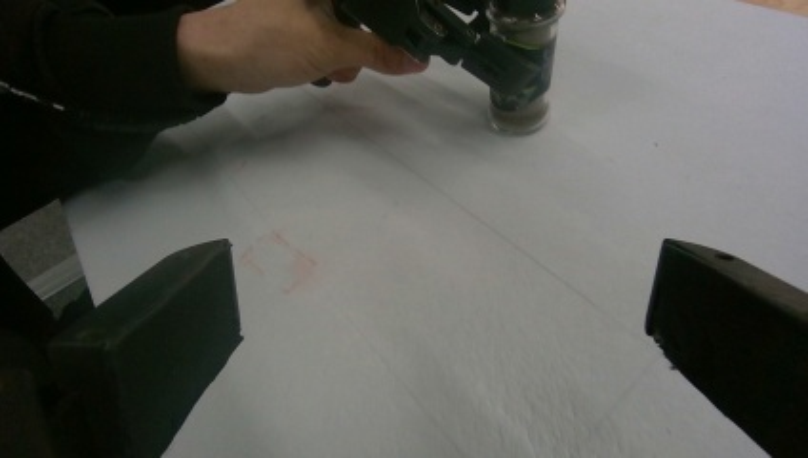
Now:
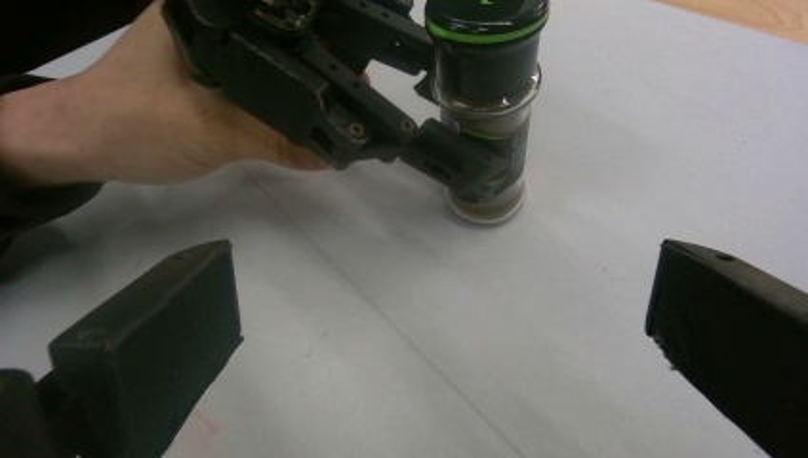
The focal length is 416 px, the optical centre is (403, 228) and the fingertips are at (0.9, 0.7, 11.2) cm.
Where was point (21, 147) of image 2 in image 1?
[195, 49]
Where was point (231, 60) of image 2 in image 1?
out of view
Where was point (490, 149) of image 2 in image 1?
[527, 57]
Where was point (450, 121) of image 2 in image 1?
[499, 35]
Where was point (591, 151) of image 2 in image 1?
[602, 85]
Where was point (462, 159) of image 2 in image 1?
[507, 60]
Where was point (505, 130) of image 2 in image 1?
[539, 42]
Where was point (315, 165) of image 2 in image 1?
[399, 67]
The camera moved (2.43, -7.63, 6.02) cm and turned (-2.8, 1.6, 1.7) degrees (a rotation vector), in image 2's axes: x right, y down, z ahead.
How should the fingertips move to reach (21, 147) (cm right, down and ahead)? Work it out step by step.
Same point in image 1: (195, 49)
Lens distortion: small
Corrected for the turn = (195, 49) rotated by (2.8, -1.6, -1.7) degrees = (170, 28)
Shift in x = 170 - 21 = 149 px
Pixels from centre = 170 - 403 = -233 px
Depth = (focal length * move right - pixels from centre * move ahead) / shift = (416 * 2.43 - (-233) * 6.02) / 149 = (1010.88 - (-1402.66)) / 149 = 2413.54 / 149 = 16.2 cm
Right of the camera = (x - centre x) * depth / focal length = (21 - 403) * 16.2 / 416 = -14.9 cm
Down from the camera = (y - centre y) * depth / focal length = (147 - 228) * 16.2 / 416 = -3.2 cm
Offset = (right, down, depth) - fingertips = (-14.9, -3.2, 16.2) - (0.9, 0.7, 11.2) = (-15.8, -3.9, 5.0) cm
Between the fingers? no
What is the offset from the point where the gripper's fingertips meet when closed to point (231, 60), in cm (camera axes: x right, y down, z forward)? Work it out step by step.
Same point in image 1: out of view, so can't triangulate
Depth by eye ≈ 13.2 cm
Right of the camera = (x - centre x) * depth / focal length = (231 - 403) * 13.2 / 416 = -5.5 cm
Down from the camera = (y - centre y) * depth / focal length = (60 - 228) * 13.2 / 416 = -5.3 cm
Offset = (right, down, depth) - fingertips = (-5.5, -5.3, 13.2) - (0.9, 0.7, 11.2) = (-6.4, -6.0, 2.0) cm
Between the fingers? no
